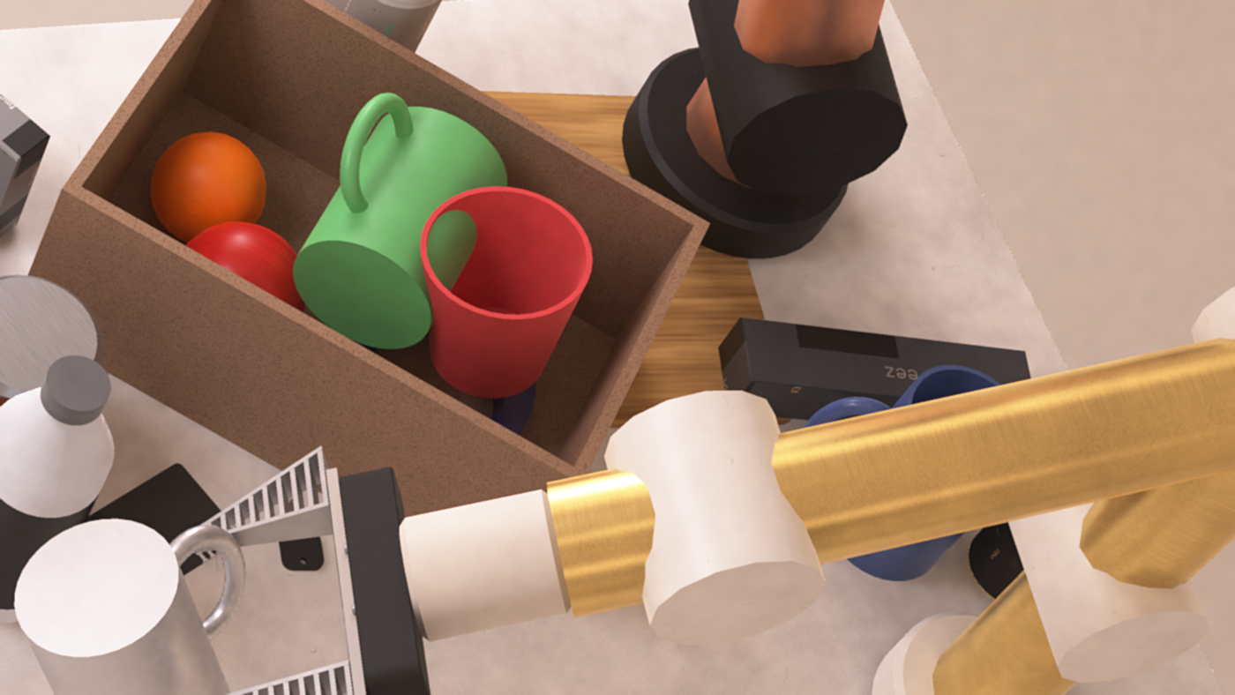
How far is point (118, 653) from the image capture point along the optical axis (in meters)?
1.307

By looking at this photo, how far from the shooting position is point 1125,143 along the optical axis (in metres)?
3.164

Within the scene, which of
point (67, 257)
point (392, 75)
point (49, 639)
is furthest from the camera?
point (392, 75)

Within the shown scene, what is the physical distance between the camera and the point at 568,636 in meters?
1.644

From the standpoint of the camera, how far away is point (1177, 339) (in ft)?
9.968

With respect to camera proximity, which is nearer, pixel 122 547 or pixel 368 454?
pixel 122 547

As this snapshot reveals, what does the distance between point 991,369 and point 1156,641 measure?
0.297 metres

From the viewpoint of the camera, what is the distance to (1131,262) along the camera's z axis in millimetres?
3073

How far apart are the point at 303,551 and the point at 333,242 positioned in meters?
0.164

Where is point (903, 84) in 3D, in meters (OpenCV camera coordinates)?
(0.184, -0.169, 1.969)

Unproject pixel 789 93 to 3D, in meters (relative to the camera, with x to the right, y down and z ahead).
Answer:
(0.097, -0.143, 1.718)

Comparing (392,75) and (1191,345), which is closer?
(1191,345)

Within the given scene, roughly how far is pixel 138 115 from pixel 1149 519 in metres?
0.560

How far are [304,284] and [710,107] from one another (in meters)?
0.307

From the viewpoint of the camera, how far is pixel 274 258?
5.289ft

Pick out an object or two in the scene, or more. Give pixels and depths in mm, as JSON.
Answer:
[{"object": "mug", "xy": [389, 219], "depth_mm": 1588}]

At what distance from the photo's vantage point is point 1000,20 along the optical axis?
10.483ft

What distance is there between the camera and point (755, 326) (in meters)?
1.763
